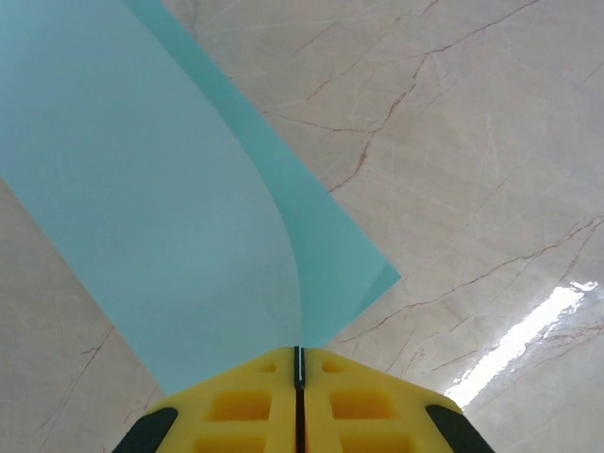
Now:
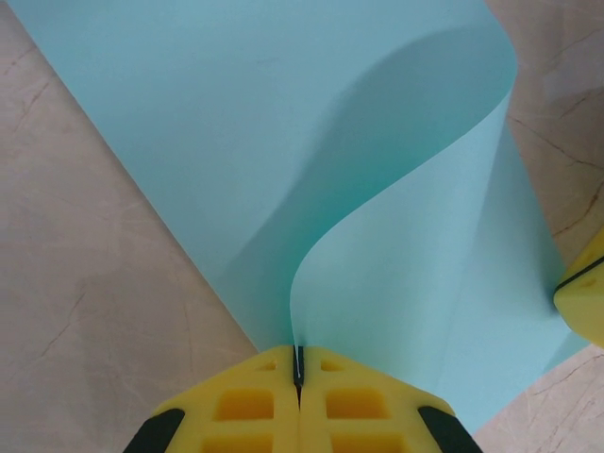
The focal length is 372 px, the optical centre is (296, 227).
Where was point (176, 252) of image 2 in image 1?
[42, 235]
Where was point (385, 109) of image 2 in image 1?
[155, 129]
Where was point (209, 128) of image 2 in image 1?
[52, 163]
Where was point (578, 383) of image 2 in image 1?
[395, 333]
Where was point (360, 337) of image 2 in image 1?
[158, 285]
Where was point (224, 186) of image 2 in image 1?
[63, 193]
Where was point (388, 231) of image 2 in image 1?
[168, 207]
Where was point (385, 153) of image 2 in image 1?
[160, 156]
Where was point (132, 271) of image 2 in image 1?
[20, 248]
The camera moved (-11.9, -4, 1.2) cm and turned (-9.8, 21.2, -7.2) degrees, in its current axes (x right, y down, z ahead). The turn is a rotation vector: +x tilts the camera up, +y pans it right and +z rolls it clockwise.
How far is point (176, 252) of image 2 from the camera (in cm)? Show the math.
Match in image 1: (42, 235)
Lens distortion: small
Without the rotation = (42, 235) rotated by (9.8, -21.2, 7.2) degrees = (-251, 99)
Parallax in x = -251 - 176 = -427 px
Pixels from centre = -251 - 296 = -547 px
Depth = (focal length * move right - pixels from centre * move ahead) / parallax = (372 * (-11.9) - (-547) * 1.2) / (-427) = (-4426.8 - (-656.4)) / (-427) = -3770.4 / (-427) = 8.8 cm
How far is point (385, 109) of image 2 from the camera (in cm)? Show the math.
Match in image 1: (155, 129)
Lens distortion: small
Without the rotation = (155, 129) rotated by (9.8, -21.2, 7.2) degrees = (-35, -15)
Parallax in x = -35 - 385 = -420 px
Pixels from centre = -35 - 296 = -331 px
Depth = (focal length * move right - pixels from centre * move ahead) / parallax = (372 * (-11.9) - (-331) * 1.2) / (-420) = (-4426.8 - (-397.2)) / (-420) = -4029.6 / (-420) = 9.6 cm
